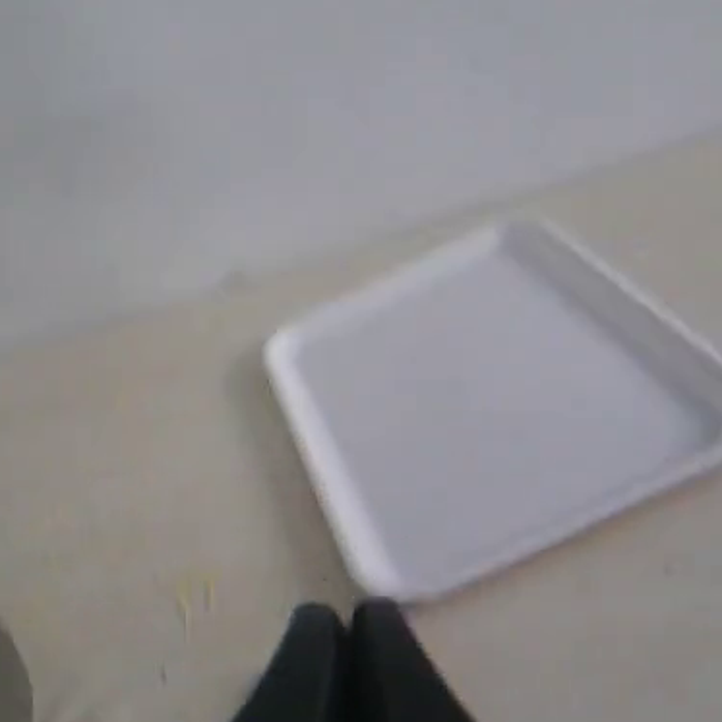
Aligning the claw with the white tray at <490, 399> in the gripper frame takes 8 centimetres right and 9 centimetres down.
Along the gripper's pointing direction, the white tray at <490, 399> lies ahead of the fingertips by 37 centimetres.
